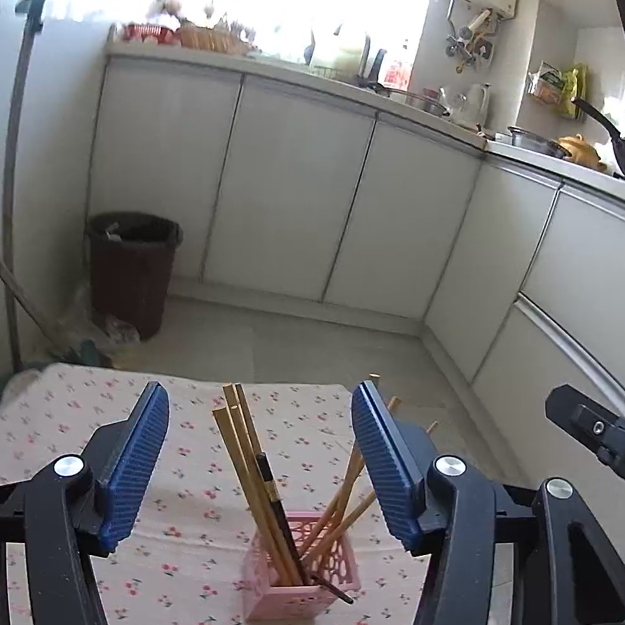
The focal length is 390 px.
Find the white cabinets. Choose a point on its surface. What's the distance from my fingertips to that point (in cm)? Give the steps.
Where the fingertips would meet: pixel (261, 396), depth ~ 13.1 cm
White cabinets: pixel (295, 197), depth ~ 114.4 cm
Ahead = object depth - fingertip depth = 114.4 - 13.1 = 101.3 cm
Right of the fingertips ~ 9.8 cm
Down from the fingertips ~ -32.2 cm
Straight-line distance = sqrt(ahead**2 + right**2 + down**2) = sqrt(101.3**2 + 9.8**2 + (-32.2)**2) = 106.7 cm
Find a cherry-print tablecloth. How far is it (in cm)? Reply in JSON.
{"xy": [71, 439], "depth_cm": 40.7}
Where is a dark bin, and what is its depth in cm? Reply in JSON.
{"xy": [133, 273], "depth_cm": 92.0}
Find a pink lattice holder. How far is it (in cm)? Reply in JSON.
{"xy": [301, 569], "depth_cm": 26.7}
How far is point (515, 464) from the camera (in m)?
0.780
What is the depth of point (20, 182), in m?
0.663
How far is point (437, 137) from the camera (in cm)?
106.9
